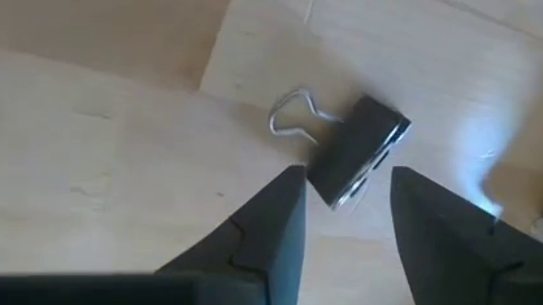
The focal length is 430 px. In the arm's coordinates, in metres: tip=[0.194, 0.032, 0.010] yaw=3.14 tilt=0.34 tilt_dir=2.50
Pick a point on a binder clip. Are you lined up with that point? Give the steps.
Binder clip: pixel (369, 131)
Spot straight below the gripper: (324, 120)
Error right in the image ≈ 0.011 m
Error up in the image ≈ 0.000 m
Image right, in the arm's axes = (cos(yaw), sin(yaw)) = (cos(3.14), sin(3.14)) = (-1.000, 0.002)
Image up, in the arm's axes = (-sin(yaw), cos(yaw)) = (-0.002, -1.000)
Move = error right × image right + error up × image up = 0.011 × (-1.000, 0.002) + 0.000 × (-0.002, -1.000) = (-0.011, 0.000) m
New position = tip + move = (0.194, 0.032) + (-0.011, 0.000) = (0.183, 0.032) m
Length of the move = √((-0.011)² + 0.000²) = 0.011 m
Lined up (within 0.02 m)? 0.011 < 0.02, so yes
